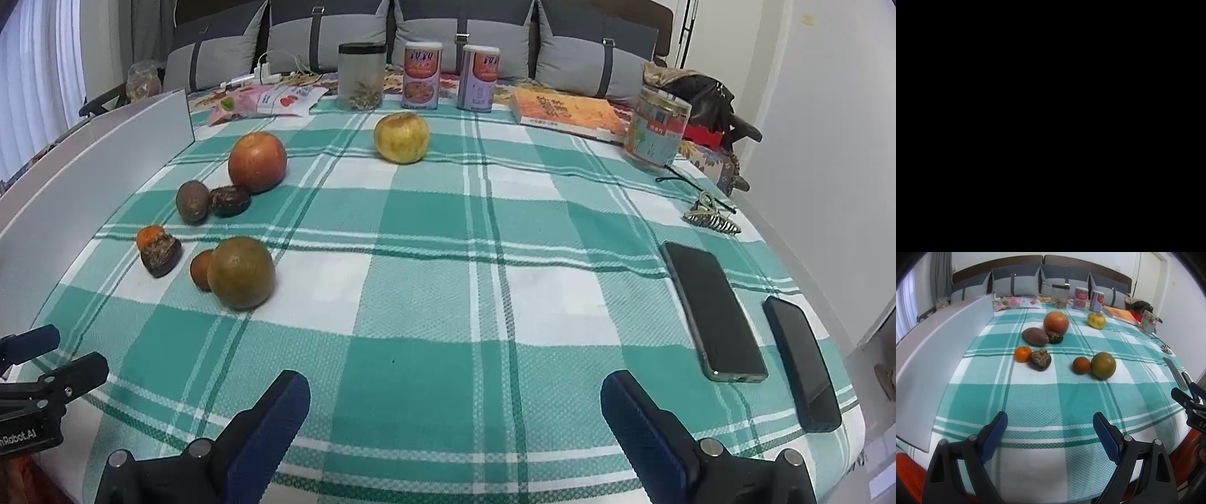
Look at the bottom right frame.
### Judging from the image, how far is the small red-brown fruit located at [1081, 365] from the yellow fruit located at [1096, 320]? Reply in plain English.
Around 244 mm, point to point.

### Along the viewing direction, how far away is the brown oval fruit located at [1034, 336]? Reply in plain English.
I'd estimate 241 mm.

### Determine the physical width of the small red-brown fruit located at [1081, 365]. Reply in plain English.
Probably around 32 mm.

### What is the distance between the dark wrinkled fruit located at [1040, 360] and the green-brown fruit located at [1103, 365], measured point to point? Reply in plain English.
Straight line: 106 mm.

